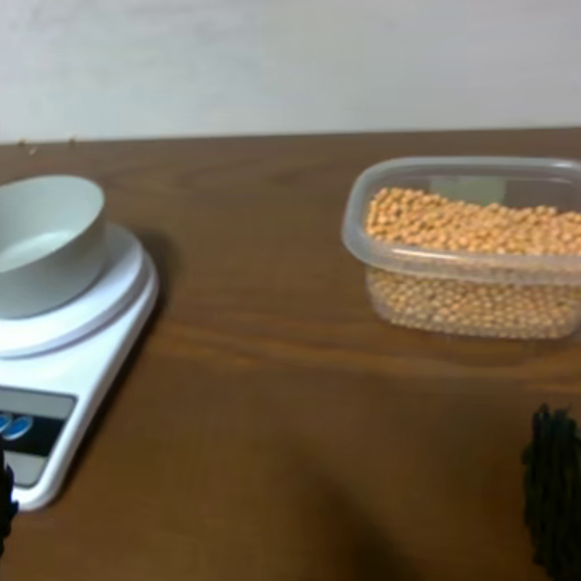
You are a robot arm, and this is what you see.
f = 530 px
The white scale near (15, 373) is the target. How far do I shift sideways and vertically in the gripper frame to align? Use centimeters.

left: 15 cm / down: 11 cm

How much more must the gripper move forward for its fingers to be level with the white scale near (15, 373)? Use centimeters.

about 20 cm

